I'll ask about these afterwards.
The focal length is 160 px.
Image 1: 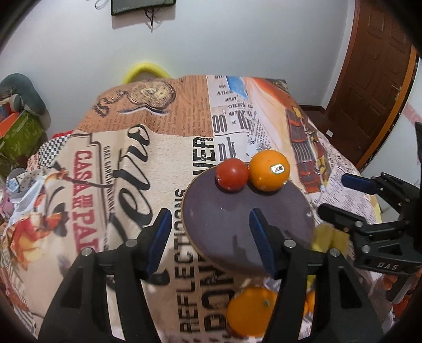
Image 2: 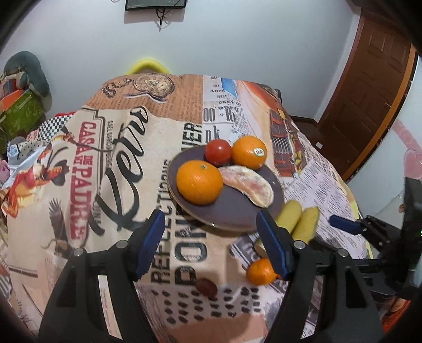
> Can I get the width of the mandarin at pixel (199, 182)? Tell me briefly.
63 millimetres, roughly.
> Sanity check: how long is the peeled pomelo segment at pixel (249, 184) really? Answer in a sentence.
It measures roughly 101 millimetres.
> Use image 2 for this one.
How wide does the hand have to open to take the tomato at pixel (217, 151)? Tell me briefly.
Looks like 49 millimetres.
